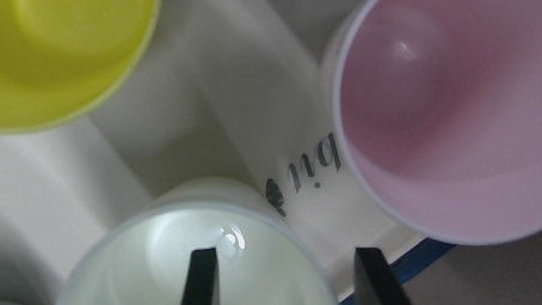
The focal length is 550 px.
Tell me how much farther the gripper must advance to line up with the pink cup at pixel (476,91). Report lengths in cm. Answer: Still 4.2 centimetres.
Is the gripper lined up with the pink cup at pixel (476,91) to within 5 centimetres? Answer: No.
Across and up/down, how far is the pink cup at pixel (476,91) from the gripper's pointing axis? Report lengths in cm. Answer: Move 7.0 centimetres right and 5.0 centimetres up.
